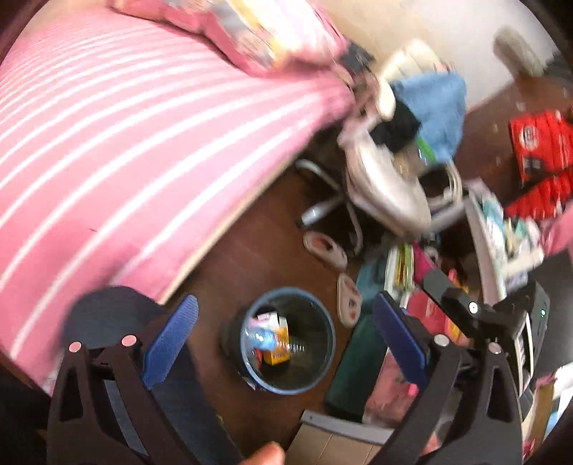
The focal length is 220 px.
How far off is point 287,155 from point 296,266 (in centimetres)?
50.1

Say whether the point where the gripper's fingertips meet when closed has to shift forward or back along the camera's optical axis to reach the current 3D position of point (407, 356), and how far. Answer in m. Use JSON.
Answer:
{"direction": "back", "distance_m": 0.058}

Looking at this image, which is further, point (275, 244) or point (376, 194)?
point (275, 244)

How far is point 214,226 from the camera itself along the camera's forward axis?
1.287ft

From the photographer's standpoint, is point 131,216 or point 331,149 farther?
point 331,149

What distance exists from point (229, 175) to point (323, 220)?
824mm

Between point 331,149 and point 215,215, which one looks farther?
point 331,149

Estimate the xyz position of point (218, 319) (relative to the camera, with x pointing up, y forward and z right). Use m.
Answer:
(-0.292, 0.678, -0.223)

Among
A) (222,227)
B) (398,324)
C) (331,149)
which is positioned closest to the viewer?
(398,324)

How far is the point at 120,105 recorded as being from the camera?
0.255 m

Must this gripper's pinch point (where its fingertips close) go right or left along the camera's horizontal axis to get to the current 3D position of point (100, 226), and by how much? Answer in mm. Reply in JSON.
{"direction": "left", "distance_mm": 228}

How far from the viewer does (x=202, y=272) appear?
716 mm

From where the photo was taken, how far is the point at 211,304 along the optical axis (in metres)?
0.688

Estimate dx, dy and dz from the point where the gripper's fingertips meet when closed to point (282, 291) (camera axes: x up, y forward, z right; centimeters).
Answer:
(-10.4, 38.3, -0.6)

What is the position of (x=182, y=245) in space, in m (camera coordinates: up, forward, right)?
(-0.019, 0.314, -0.159)

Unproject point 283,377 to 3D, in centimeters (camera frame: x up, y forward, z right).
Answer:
(-41.1, 53.3, -0.5)

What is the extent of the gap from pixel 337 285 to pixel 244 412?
0.704 m

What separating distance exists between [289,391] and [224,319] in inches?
14.08

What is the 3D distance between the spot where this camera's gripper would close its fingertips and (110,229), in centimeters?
23.6

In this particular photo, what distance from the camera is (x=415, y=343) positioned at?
0.069 metres

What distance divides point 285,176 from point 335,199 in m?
0.288

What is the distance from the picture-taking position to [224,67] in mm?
470

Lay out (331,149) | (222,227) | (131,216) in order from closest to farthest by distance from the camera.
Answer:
1. (131,216)
2. (222,227)
3. (331,149)

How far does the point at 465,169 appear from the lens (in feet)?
2.666

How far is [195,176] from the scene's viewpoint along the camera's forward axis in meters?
0.322

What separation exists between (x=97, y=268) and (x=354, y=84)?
1.436 meters

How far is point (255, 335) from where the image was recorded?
50.2 centimetres
